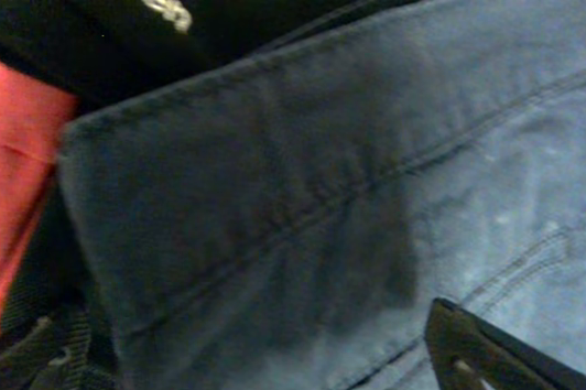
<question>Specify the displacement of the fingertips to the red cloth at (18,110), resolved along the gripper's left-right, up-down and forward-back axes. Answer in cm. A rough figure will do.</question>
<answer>5 left / 6 up / 1 forward</answer>
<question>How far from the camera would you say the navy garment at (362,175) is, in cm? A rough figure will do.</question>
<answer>10</answer>
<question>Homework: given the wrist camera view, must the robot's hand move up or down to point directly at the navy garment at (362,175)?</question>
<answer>up</answer>
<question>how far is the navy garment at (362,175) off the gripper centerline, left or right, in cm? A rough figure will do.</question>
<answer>3 right</answer>
